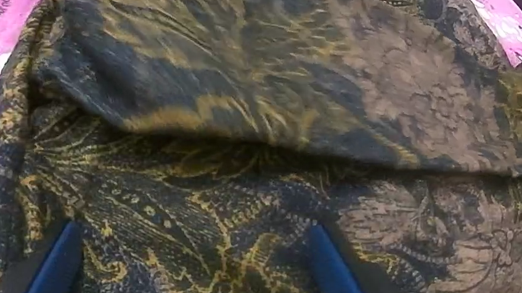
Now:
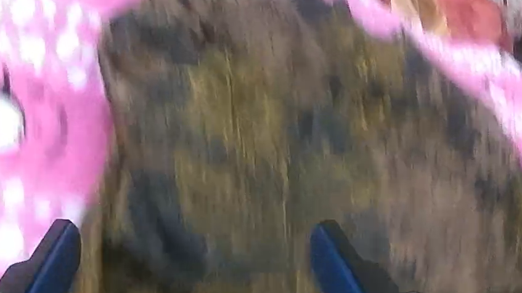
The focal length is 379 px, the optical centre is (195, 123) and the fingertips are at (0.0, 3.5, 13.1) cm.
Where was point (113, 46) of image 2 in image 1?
out of view
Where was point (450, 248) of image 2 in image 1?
[438, 116]
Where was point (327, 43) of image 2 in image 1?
out of view
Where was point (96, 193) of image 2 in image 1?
[24, 37]
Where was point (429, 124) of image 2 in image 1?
out of view
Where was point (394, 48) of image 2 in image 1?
out of view
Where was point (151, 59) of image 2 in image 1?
out of view
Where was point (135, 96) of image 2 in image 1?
out of view
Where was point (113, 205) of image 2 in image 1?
[43, 40]
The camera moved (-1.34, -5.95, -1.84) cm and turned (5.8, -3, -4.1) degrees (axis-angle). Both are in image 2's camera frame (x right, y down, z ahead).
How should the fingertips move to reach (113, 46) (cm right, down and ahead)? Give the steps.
Same point in image 1: out of view, so can't triangulate
Depth ≈ 21.7 cm
Right of the camera ≈ -4.8 cm
Down from the camera ≈ -4.6 cm
Offset = (right, down, depth) - fingertips = (-4.8, -4.6, 21.7) - (0.0, 3.5, 13.1) = (-4.8, -8.1, 8.6) cm
Between the fingers? no
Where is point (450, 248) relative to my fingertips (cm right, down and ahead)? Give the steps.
Same point in image 1: (438, 116)
Lens distortion: too large to triangulate
Depth ≈ 21.0 cm
Right of the camera ≈ 17.7 cm
Down from the camera ≈ 8.7 cm
Offset = (right, down, depth) - fingertips = (17.7, 8.7, 21.0) - (0.0, 3.5, 13.1) = (17.7, 5.2, 7.9) cm
Between the fingers? no
